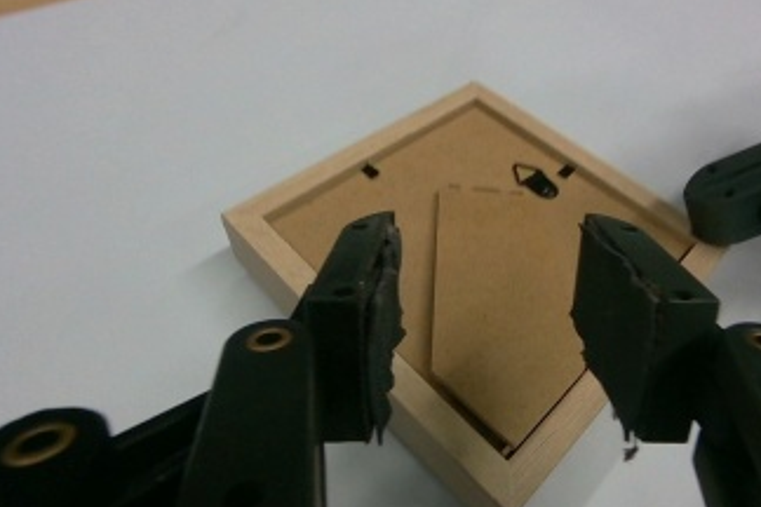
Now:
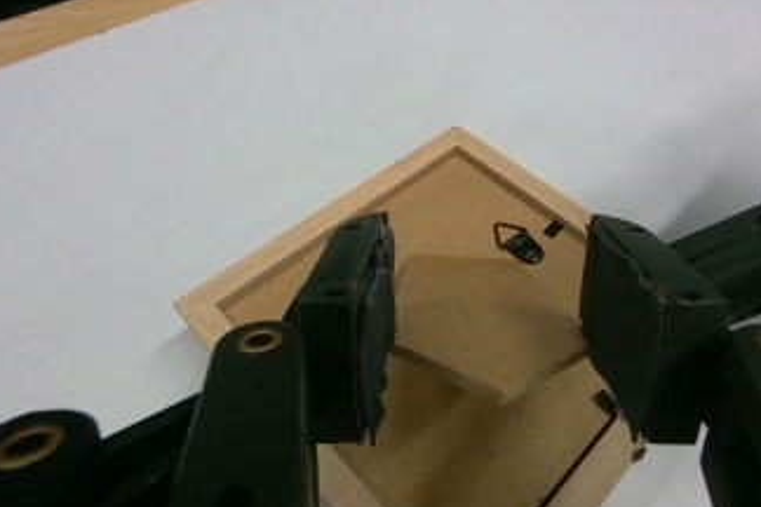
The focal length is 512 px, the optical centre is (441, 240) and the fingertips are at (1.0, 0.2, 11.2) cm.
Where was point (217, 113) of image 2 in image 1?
[241, 66]
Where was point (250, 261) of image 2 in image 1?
[292, 182]
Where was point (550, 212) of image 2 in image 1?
[563, 157]
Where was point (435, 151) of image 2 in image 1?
[456, 101]
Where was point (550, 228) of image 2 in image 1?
[564, 171]
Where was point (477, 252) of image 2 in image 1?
[499, 187]
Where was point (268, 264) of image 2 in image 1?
[310, 185]
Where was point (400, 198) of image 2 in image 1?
[425, 139]
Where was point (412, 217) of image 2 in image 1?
[438, 155]
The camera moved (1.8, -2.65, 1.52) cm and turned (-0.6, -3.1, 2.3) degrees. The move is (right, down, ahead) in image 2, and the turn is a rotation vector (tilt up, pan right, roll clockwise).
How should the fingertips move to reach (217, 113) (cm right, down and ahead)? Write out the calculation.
In image 1: (241, 66)
Lens distortion: small
Without the rotation = (241, 66) rotated by (0.6, 3.1, -2.3) degrees = (265, 71)
Disparity in x = 265 - 217 = 48 px
Pixels from centre = 265 - 441 = -176 px
Depth = (focal length × move right - pixels from centre × move ahead) / disparity = (512 × 1.8 - (-176) × 1.52) / 48 = (921.6 - (-267.52)) / 48 = 1189.12 / 48 = 24.8 cm
Right of the camera ≈ -11.0 cm
Down from the camera ≈ -6.2 cm
Offset = (right, down, depth) - fingertips = (-11.0, -6.2, 24.8) - (1.0, 0.2, 11.2) = (-12.0, -6.4, 13.6) cm
Would closing now pinch that exact spot? no
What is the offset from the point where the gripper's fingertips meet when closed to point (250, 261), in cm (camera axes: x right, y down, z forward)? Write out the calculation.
In image 1: (292, 182)
Lens distortion: small
Without the rotation = (292, 182) rotated by (0.6, 3.1, -2.3) degrees = (319, 183)
Disparity in y = 183 - 261 = -78 px
Pixels from centre = 183 - 240 = -57 px
Depth = (focal length × move down - pixels from centre × move ahead) / disparity = (512 × (-2.65) - (-57) × 1.52) / (-78) = (-1356.8 - (-86.64)) / (-78) = -1270.16 / (-78) = 16.3 cm
Right of the camera = (x - centre x) × depth / focal length = (250 - 441) × 16.3 / 512 = -6.1 cm
Down from the camera = (y - centre y) × depth / focal length = (261 - 240) × 16.3 / 512 = 0.7 cm
Offset = (right, down, depth) - fingertips = (-6.1, 0.7, 16.3) - (1.0, 0.2, 11.2) = (-7.1, 0.5, 5.1) cm
Would closing now pinch that exact spot? no
